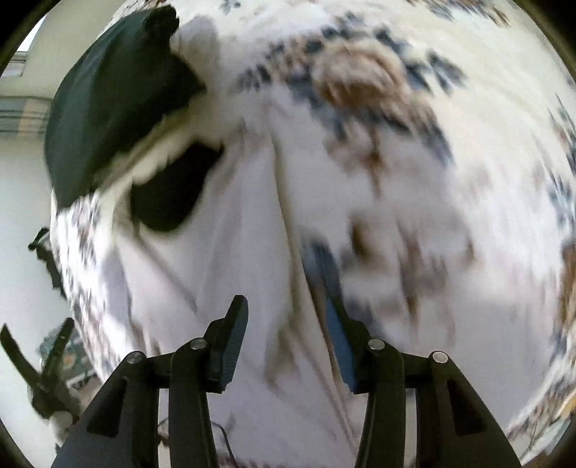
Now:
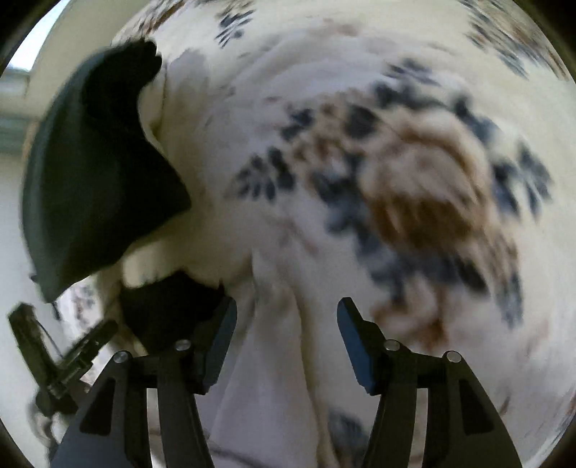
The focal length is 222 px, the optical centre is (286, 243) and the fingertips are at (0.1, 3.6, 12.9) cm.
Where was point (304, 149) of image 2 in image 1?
[278, 64]
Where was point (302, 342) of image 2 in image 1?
[275, 166]
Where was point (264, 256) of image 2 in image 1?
[252, 121]
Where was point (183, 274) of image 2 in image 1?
[195, 145]
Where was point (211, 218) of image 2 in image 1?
[218, 106]
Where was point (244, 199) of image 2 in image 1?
[240, 92]
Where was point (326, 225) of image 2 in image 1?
[292, 100]
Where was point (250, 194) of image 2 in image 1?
[244, 89]
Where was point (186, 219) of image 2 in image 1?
[200, 110]
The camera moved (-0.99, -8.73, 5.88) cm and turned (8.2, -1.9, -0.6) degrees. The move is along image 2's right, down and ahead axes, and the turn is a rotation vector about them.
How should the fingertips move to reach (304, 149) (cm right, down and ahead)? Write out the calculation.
In image 1: (278, 64)
Lens distortion: too large to triangulate
Depth by eye ~ 11.6 cm
Right of the camera ~ 1.0 cm
Down from the camera ~ -5.2 cm
From the fingertips = (right, down, depth) - fingertips = (1.0, -5.2, 11.6) - (0.1, 3.6, 12.9) = (0.9, -8.8, -1.3) cm
Would the fingertips close on that exact spot? no
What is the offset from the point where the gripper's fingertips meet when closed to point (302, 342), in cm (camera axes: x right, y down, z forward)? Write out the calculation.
In image 1: (275, 166)
Lens distortion: too large to triangulate
Depth by eye ~ 11.8 cm
Right of the camera ~ 0.9 cm
Down from the camera ~ 5.7 cm
From the fingertips = (right, down, depth) - fingertips = (0.9, 5.7, 11.8) - (0.1, 3.6, 12.9) = (0.8, 2.1, -1.1) cm
Would the fingertips close on that exact spot? maybe
